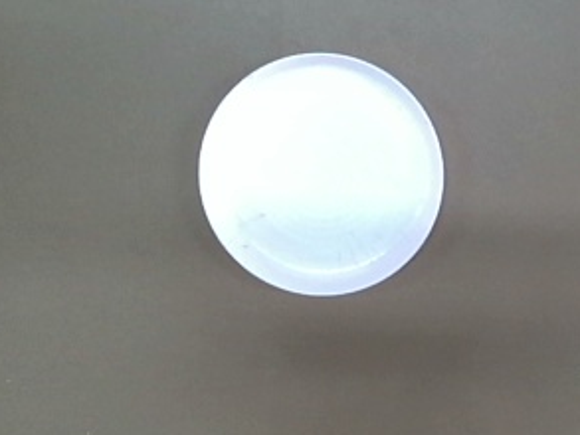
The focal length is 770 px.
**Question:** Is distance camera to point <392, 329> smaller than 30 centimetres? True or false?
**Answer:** false

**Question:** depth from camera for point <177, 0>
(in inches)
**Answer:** 23.2 inches

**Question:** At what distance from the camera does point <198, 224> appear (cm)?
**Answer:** 61.9 centimetres

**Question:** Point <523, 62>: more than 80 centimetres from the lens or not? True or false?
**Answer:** false

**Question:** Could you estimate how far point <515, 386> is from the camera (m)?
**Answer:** 0.611 metres

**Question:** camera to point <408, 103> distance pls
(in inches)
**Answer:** 22.3 inches

